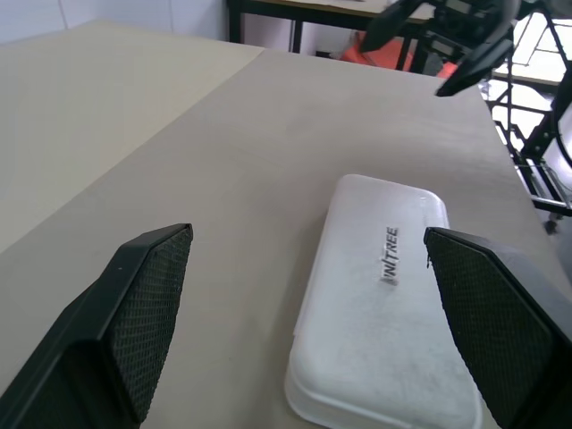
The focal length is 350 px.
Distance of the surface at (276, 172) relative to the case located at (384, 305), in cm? Approximately 18.2 centimetres.
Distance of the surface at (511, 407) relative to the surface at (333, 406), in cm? Approximately 9.5 centimetres.
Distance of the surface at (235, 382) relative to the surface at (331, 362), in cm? Approximately 4.7 centimetres.
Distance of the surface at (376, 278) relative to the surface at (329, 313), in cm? Approximately 4.0 centimetres.
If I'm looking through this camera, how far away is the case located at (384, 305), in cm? It's roughly 18.4 centimetres from the lens.
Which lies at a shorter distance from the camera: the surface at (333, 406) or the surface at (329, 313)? Looks like the surface at (333, 406).
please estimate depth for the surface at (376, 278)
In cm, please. 20.0 centimetres from the camera.
